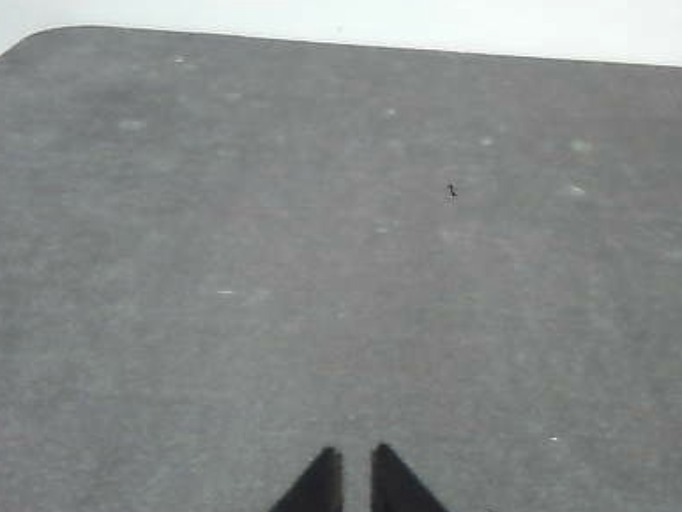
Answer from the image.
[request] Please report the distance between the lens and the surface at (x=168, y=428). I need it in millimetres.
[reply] 295mm.
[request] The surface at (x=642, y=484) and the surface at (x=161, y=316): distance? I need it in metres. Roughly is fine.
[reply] 0.21m.
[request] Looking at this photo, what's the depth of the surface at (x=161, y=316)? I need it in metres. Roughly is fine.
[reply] 0.35m.
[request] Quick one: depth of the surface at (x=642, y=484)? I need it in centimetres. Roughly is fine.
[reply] 28cm.
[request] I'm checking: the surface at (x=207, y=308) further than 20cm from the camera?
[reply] Yep.
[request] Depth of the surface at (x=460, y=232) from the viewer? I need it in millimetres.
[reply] 432mm.
